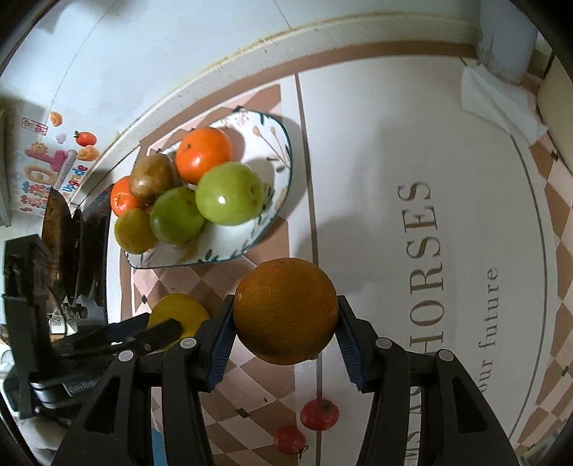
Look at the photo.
Measured in 3D, the distance from point column 145, row 81 to point column 131, row 281 is 12.5 inches.
Depth-wise, of point column 168, row 261 and point column 183, row 127, the nearer is point column 168, row 261.
The depth of point column 352, row 69 is 7.4 inches.
